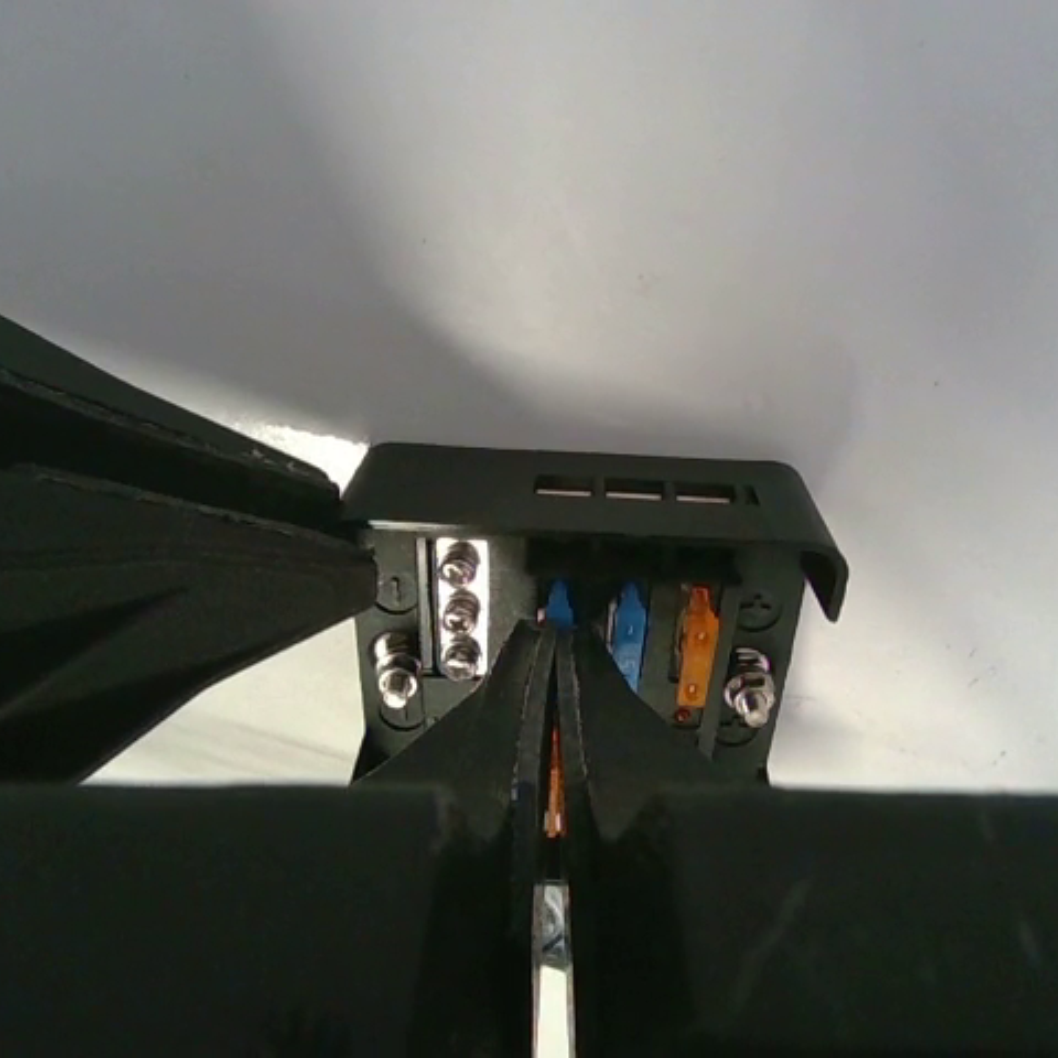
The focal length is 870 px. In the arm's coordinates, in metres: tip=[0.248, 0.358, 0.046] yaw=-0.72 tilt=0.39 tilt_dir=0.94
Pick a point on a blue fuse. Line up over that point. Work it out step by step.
Blue fuse: at (631, 616)
Going straight down, the gripper lands at: (549, 551)
Error right in the image ≈ 0.016 m
Error up in the image ≈ 0.005 m, ignoring height (the point only appears below the landing spot because of the viewpoint)
Image right, in the arm's axes = (cos(yaw), sin(yaw)) = (cos(-0.72), sin(-0.72)) = (0.752, -0.659)
Image up, in the arm's axes = (-sin(yaw), cos(yaw)) = (0.659, 0.752)
Move = error right × image right + error up × image up = 0.016 × (0.752, -0.659) + 0.005 × (0.659, 0.752) = (0.015, -0.007) m
Goal = tip + move = (0.248, 0.358) + (0.015, -0.007) = (0.263, 0.351) m
Distance to move = √(0.015² + (-0.007)²) = 0.017 m
Lined up before moving (within 0.02 m)? 0.017 < 0.02, so yes
